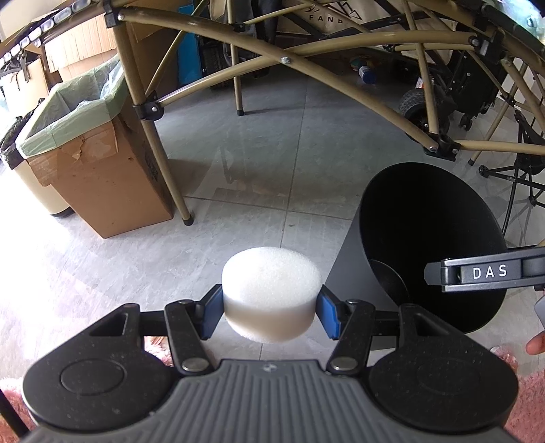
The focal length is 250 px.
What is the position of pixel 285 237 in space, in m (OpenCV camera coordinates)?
(0.030, 0.021, 0.548)

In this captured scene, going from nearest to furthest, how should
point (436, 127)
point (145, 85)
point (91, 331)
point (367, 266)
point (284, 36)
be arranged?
point (91, 331)
point (367, 266)
point (436, 127)
point (284, 36)
point (145, 85)

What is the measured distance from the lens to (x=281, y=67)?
966 millimetres

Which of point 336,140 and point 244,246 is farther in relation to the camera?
point 336,140

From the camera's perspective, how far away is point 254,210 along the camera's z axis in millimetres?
584

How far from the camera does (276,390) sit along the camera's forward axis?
5.1 centimetres

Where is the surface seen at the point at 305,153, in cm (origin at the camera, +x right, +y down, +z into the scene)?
(9.5, -20.5, 67.7)

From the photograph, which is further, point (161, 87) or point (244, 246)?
point (161, 87)

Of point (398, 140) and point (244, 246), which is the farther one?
point (398, 140)

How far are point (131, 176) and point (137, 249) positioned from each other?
0.632 ft

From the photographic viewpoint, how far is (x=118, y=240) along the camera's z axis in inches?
21.49

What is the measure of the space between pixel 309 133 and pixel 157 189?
1.535 ft

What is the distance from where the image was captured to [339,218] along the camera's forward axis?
569 millimetres

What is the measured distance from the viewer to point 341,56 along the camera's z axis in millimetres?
998

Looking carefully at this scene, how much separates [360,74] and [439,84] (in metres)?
0.385

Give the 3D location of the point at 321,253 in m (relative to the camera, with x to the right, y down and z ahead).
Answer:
(0.106, 0.054, 0.526)

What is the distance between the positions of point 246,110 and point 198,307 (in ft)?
2.658

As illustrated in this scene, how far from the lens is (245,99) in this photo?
82.4cm

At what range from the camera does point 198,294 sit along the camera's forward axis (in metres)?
0.484

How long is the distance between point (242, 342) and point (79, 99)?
64.0 centimetres

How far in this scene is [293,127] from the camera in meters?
0.734

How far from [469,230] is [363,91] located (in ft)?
0.815

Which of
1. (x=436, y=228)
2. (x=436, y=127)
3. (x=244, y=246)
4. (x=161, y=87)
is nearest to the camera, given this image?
(x=436, y=127)
